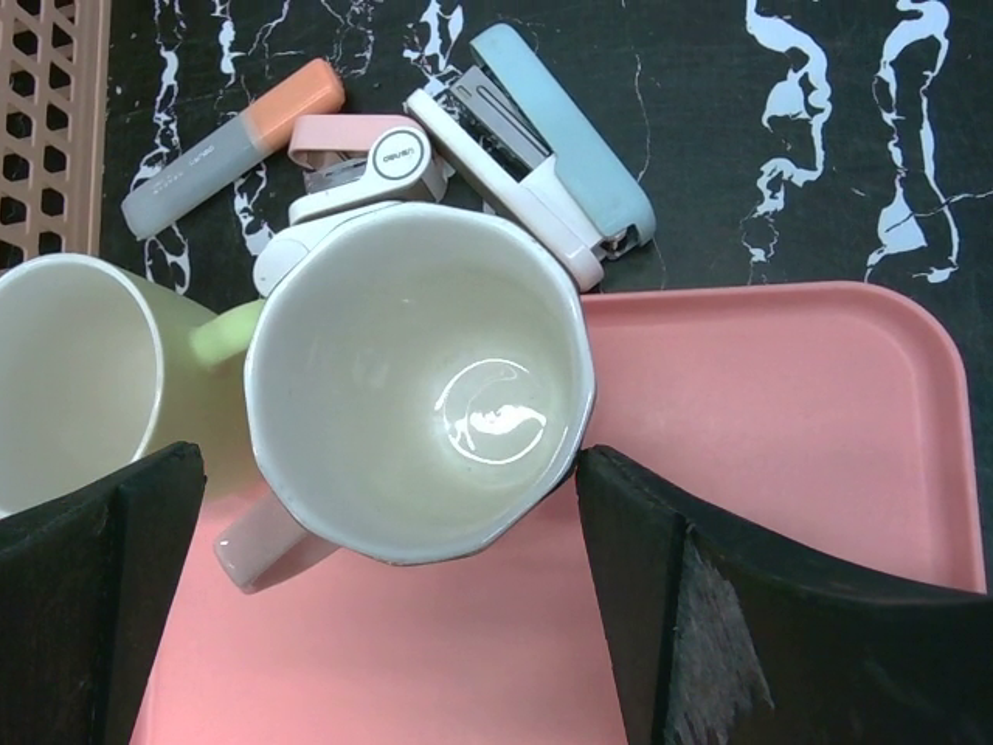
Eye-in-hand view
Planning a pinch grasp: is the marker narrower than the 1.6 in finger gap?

Yes.

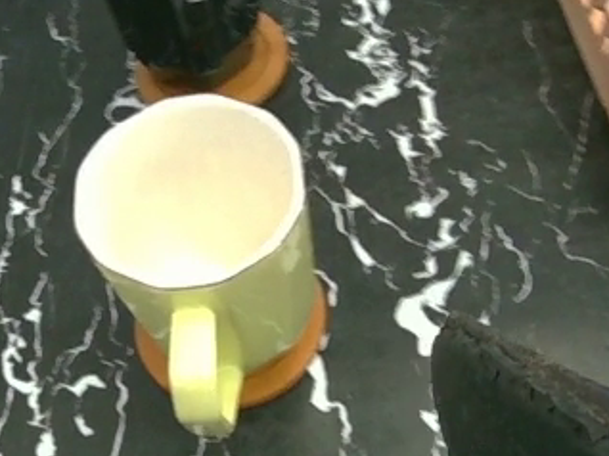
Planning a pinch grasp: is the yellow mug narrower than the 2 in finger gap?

No.

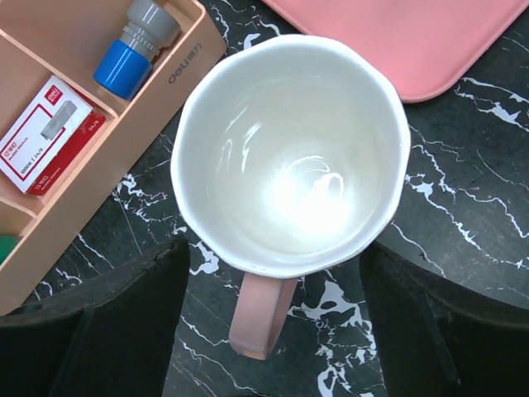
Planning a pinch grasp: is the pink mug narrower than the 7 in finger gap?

Yes.

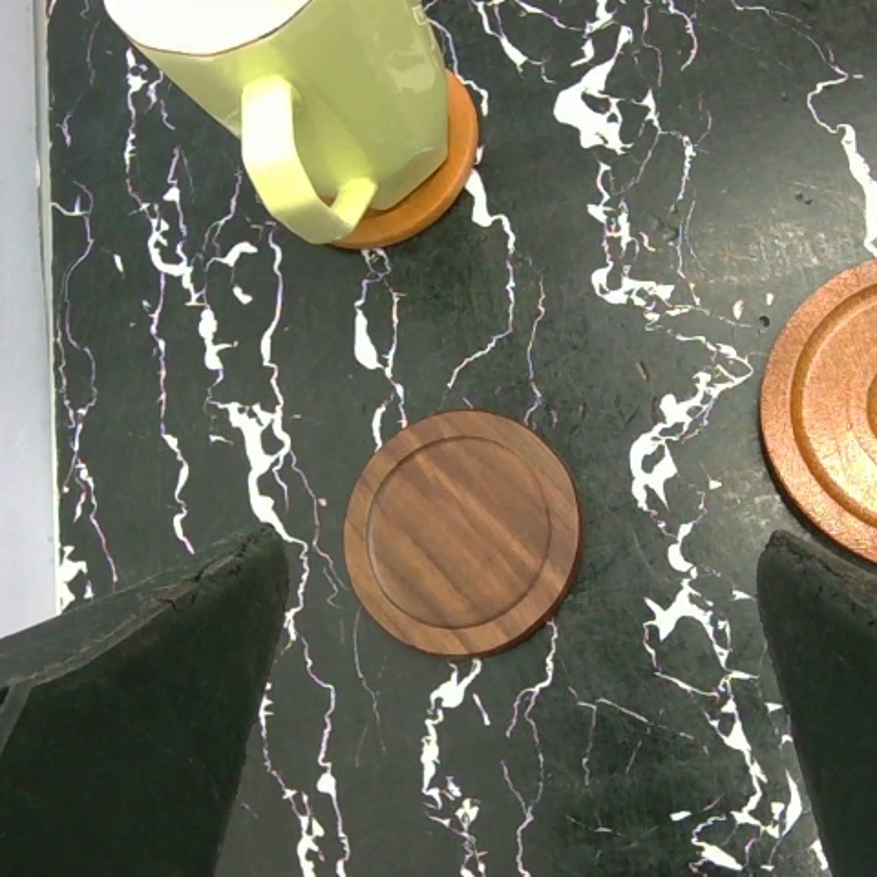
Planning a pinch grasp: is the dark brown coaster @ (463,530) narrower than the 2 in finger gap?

No.

